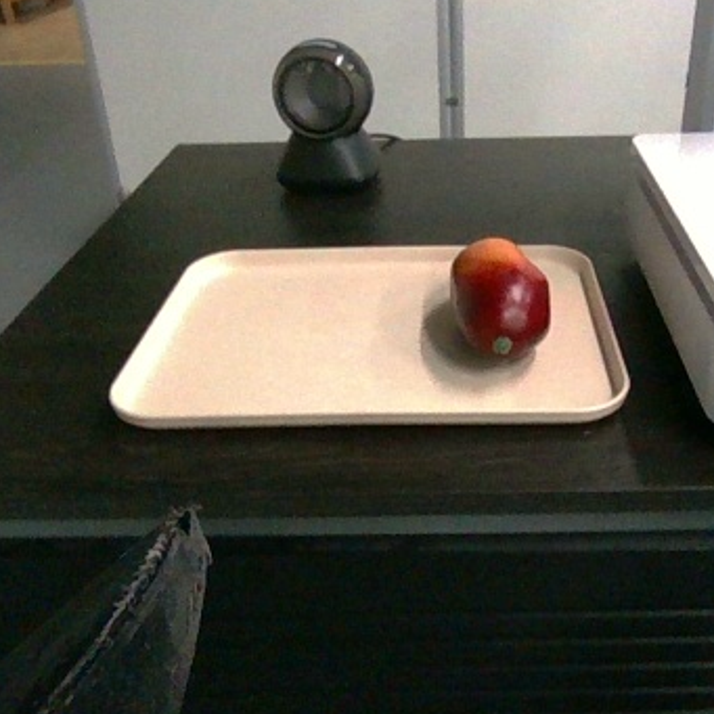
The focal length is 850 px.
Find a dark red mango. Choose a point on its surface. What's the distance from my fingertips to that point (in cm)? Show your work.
Where the fingertips would meet: at (543, 534), depth ≈ 10.0 cm
Dark red mango: at (501, 296), depth ≈ 49.9 cm
Forward = object depth - fingertip depth = 49.9 - 10.0 = 39.9 cm
Right of the fingertips ≈ 1.0 cm
Down from the fingertips ≈ -5.0 cm
Total distance = √(forward² + right² + down²) = √(39.9² + 1.0² + (-5.0)²) = 40.2 cm
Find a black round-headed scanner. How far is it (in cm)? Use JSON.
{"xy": [325, 114], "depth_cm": 77.0}
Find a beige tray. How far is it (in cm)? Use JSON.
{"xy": [298, 348], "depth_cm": 54.5}
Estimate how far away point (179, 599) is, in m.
0.09
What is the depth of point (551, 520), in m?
0.43
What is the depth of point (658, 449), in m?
0.45
